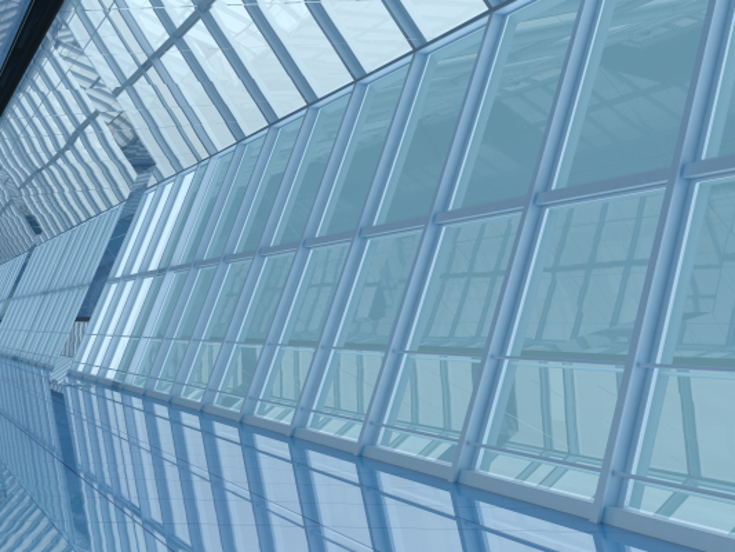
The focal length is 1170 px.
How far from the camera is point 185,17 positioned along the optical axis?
10.7 meters

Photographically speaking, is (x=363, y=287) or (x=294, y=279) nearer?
(x=294, y=279)

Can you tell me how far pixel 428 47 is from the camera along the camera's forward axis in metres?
13.8

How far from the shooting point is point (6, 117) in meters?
15.3

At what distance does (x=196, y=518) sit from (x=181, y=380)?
12.5 m

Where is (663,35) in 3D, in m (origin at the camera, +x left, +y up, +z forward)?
(-11.47, 9.17, 44.71)

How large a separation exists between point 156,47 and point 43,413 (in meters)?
4.75

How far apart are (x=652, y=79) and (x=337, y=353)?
761 inches

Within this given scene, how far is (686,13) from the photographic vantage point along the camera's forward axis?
45570 mm

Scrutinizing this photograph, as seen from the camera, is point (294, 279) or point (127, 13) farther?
point (294, 279)

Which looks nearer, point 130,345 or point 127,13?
point 127,13

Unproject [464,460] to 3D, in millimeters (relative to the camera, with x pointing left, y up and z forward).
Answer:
(-733, -1347, 9676)

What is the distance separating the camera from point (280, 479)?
890 centimetres

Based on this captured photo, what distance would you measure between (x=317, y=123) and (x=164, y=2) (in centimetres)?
2629

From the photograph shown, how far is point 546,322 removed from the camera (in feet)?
124

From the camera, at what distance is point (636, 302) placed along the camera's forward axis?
135 ft

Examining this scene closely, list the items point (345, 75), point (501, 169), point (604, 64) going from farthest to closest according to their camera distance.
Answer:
1. point (604, 64)
2. point (501, 169)
3. point (345, 75)

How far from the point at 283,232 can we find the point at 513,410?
868 cm

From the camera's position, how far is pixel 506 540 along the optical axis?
673 centimetres

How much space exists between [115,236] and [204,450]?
14363 mm

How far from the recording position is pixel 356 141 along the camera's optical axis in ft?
116

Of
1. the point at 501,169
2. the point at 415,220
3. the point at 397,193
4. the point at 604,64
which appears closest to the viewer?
the point at 415,220

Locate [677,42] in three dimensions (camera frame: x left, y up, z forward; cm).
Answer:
(-1204, 895, 4497)
